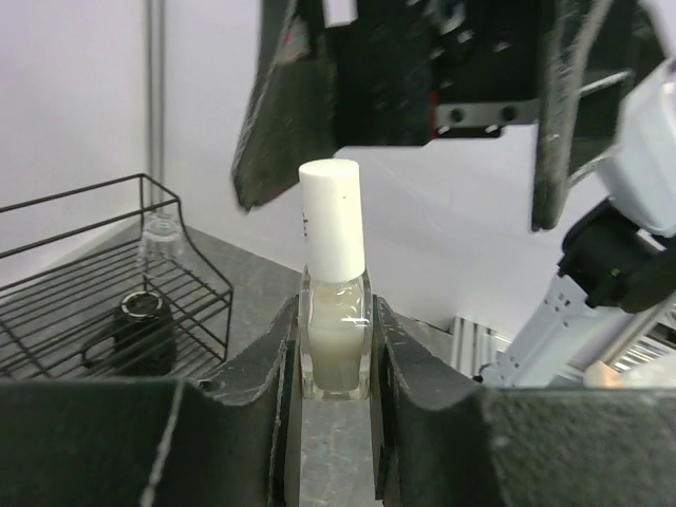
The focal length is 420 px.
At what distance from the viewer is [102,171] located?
0.781 m

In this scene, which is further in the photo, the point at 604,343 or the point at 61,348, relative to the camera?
the point at 604,343

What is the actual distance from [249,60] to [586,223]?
0.618 metres

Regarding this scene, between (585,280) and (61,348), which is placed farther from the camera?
(61,348)

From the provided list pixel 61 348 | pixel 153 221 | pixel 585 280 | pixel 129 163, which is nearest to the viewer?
pixel 585 280

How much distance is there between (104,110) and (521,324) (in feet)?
2.952

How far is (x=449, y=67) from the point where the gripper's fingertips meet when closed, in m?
0.106

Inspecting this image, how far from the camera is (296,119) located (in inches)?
5.63

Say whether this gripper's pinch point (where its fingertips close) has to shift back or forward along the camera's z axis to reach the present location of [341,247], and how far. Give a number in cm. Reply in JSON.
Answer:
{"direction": "back", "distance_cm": 4.1}

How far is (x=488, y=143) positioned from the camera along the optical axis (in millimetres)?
697

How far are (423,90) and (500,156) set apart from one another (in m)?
0.593

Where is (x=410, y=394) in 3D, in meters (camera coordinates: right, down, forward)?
(0.011, 0.024, 0.071)

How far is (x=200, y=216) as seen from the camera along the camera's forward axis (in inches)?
37.22

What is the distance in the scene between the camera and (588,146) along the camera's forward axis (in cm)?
14.0

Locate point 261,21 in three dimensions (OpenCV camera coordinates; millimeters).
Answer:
(-29, -82, 143)

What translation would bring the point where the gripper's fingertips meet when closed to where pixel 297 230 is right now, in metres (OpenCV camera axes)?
(-0.099, -0.071, 0.739)

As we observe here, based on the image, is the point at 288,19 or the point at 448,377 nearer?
the point at 448,377

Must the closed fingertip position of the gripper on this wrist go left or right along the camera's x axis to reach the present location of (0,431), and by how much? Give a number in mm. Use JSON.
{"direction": "left", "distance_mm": 25}

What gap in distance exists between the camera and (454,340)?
0.826 meters

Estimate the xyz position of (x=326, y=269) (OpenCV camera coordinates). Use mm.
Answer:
(-5, 4, 111)

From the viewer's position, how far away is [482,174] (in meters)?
0.724

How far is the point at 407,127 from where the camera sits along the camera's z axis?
0.172 metres

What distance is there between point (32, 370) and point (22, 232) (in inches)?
9.39

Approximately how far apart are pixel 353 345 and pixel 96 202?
844 mm

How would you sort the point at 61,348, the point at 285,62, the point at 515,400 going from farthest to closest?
the point at 61,348 > the point at 285,62 > the point at 515,400

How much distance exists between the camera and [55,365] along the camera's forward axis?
0.547m

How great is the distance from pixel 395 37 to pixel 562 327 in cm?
40.0
